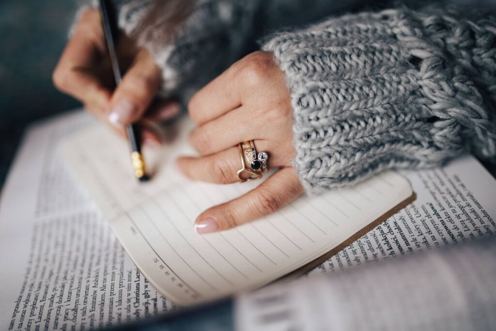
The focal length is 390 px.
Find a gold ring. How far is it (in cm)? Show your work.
Position in the image: (244, 165)
Edge pixels: (241, 143), (249, 180)
Size in pixels = √((249 - 241)² + (180 - 143)²) = 38 px
Actual size ≈ 1.9 cm
Distance = focal length × actual size / size in pixels = 390 × 1.9 / 38 = 19.5 cm
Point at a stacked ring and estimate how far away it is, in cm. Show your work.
Position in the image: (252, 161)
Edge pixels: (248, 141), (255, 179)
Size in pixels = √((255 - 248)² + (179 - 141)²) = 39 px
Actual size ≈ 1.9 cm
Distance = focal length × actual size / size in pixels = 390 × 1.9 / 39 = 19.0 cm
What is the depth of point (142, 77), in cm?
23.2
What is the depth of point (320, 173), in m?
0.185
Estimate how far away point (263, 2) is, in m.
0.269
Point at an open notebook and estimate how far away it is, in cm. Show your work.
Position in the image: (227, 250)
Edge pixels: (81, 183), (410, 201)
Size in pixels = √((410 - 81)² + (201 - 183)²) = 329 px
Actual size ≈ 16.6 cm
Distance = focal length × actual size / size in pixels = 390 × 16.6 / 329 = 19.7 cm
